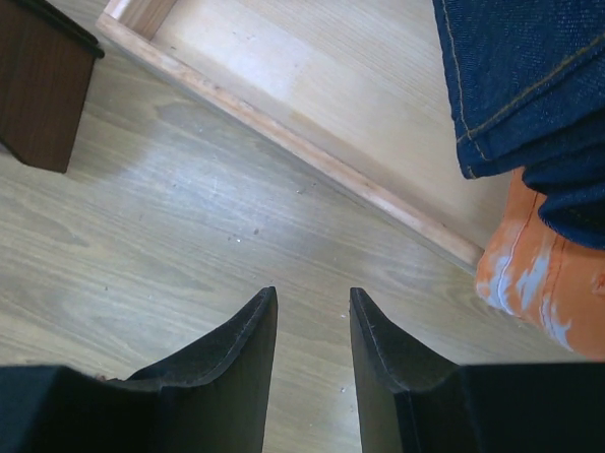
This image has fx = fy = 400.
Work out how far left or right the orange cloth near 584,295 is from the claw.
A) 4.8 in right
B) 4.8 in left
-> A
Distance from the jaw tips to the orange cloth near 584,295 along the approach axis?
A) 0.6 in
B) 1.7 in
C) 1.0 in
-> A
